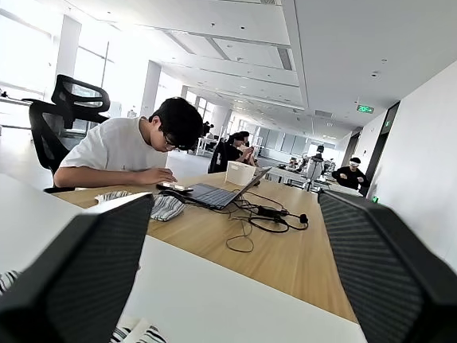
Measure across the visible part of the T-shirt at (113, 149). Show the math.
True span ≈ 19.5 cm
Endpoints: (113, 118), (113, 170)
Span in pixels = 170 - 118 = 52 px
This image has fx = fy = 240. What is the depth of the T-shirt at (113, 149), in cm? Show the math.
Distance = focal length × true span / span in pixels = 240 × 19.5 / 52 = 90.0 cm
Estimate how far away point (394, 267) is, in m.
0.061
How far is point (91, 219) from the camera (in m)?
0.064
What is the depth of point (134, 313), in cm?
35.0
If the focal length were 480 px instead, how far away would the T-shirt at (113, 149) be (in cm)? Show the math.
Distance = focal length × true span / span in pixels = 480 × 19.5 / 52 = 180.0 cm
